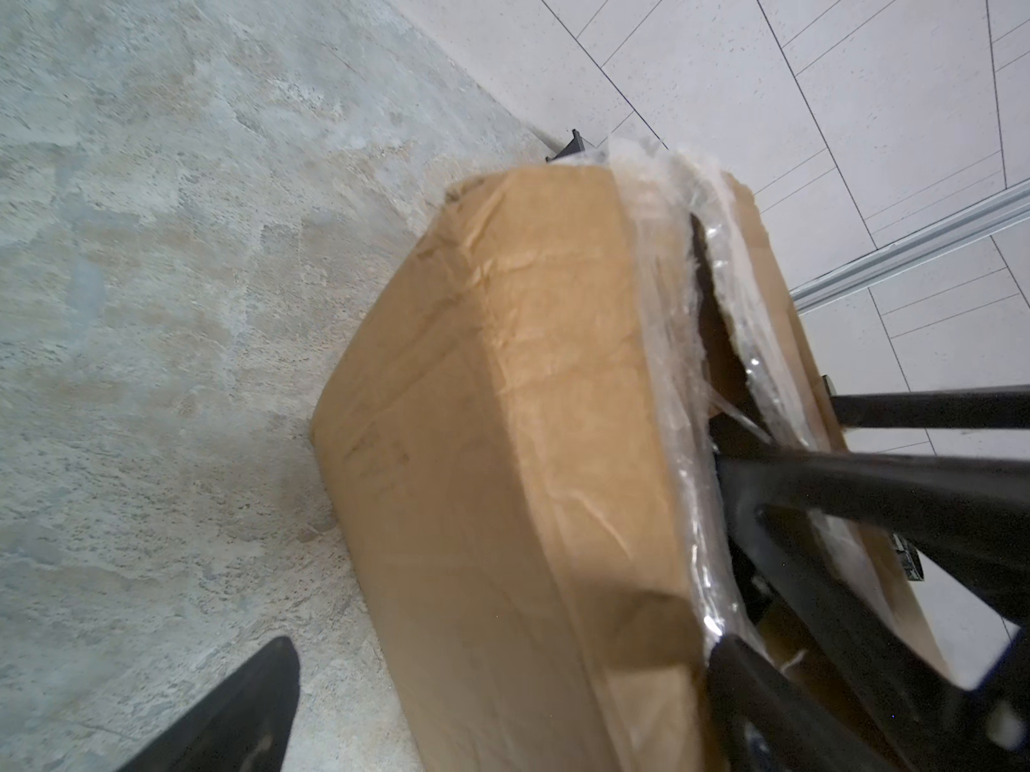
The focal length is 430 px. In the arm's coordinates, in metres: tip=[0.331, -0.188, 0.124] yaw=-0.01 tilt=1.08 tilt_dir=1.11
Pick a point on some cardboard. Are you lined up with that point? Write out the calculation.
Cardboard: at (485, 435)
Where the gripper would land if lowered vertically: (497, 661)
Gap right in the image: about -0.020 m
Gap up in the image: about 0.038 m
Image right, in the arm's axes = (cos(yaw), sin(yaw)) = (cos(-0.01), sin(-0.01)) = (1.000, -0.010)
Image up, in the arm's axes = (-sin(yaw), cos(yaw)) = (0.010, 1.000)
Move = gap right * image right + gap up * image up = -0.020 * (1.000, -0.010) + 0.038 * (0.010, 1.000) = (-0.020, 0.038) m
Target = tip + move = (0.331, -0.188) + (-0.020, 0.038) = (0.311, -0.150) m
Distance to move = sqrt((-0.020)^2 + 0.038^2) = 0.043 m
Lined up (within 0.02 m)? 0.043 >= 0.02, so no
